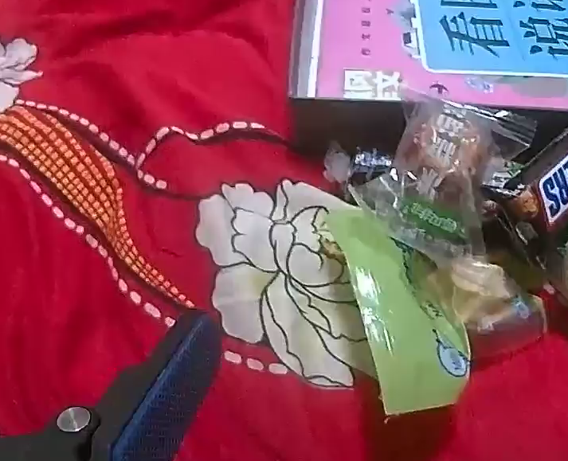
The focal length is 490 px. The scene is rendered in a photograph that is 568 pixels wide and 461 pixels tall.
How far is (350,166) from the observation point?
20.8 cm

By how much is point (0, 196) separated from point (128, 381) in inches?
7.04

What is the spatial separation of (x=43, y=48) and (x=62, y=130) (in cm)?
10.0

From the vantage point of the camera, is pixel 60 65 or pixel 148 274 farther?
pixel 60 65

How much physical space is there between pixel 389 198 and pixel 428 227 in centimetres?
1.7

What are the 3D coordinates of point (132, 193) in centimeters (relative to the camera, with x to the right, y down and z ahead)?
(-7.0, -1.5, 21.7)

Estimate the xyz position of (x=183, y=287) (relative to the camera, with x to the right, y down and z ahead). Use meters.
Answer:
(-0.041, 0.023, 0.193)

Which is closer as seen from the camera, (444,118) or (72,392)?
(444,118)

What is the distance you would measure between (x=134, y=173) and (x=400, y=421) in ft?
0.510

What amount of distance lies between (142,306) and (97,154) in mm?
89

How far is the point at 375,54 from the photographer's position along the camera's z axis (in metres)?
0.254

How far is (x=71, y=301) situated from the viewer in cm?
20.5

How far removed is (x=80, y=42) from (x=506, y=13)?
280 millimetres

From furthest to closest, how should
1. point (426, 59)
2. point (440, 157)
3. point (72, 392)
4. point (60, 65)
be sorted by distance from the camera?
1. point (60, 65)
2. point (426, 59)
3. point (72, 392)
4. point (440, 157)

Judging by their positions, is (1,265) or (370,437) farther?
(1,265)

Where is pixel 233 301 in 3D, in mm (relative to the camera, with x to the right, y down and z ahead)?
(-20, 27, 184)

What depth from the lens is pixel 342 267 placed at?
0.624 ft

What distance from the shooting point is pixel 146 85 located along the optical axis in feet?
0.788

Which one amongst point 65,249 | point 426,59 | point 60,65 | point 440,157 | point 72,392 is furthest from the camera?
point 60,65

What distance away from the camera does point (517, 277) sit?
0.592 ft

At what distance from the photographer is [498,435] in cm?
16.0

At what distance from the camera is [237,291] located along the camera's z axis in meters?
0.185

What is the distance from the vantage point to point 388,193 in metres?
0.168
